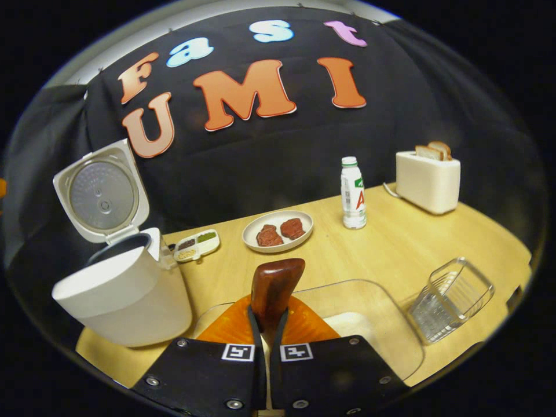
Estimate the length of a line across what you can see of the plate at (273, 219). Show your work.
True size ≈ 20.3 cm
Edge pixels: (243, 240), (313, 223)
Size in the image = √((313 − 243)² + (240 − 223)²) = 72 px
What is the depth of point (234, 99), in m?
0.58
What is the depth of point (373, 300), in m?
0.22
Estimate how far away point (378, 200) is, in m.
0.56
